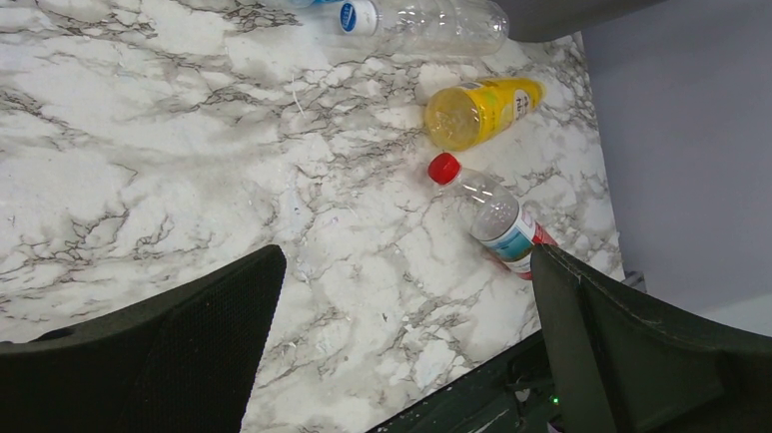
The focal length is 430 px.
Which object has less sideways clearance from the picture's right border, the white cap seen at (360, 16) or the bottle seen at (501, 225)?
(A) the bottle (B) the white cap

(A)

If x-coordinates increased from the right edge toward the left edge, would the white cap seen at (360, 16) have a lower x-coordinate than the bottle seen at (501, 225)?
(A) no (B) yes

(A)

